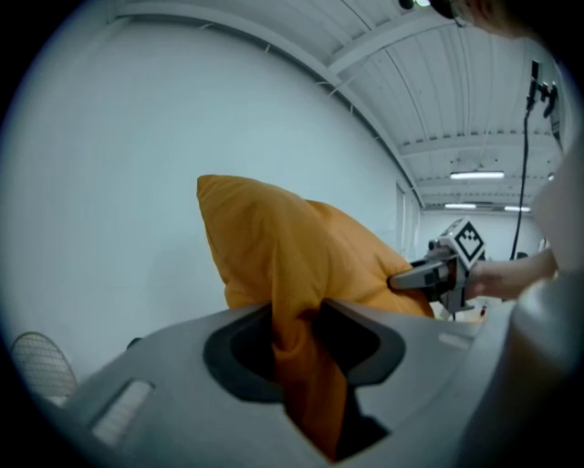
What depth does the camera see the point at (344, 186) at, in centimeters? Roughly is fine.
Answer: 139 cm
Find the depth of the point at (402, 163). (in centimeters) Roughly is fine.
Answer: 233 cm
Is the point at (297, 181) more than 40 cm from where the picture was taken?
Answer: Yes
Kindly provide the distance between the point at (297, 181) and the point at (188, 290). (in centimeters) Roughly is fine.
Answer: 103 cm
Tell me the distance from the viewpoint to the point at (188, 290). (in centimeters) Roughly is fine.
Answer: 63 cm
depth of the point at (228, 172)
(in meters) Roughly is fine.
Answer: 0.73 m
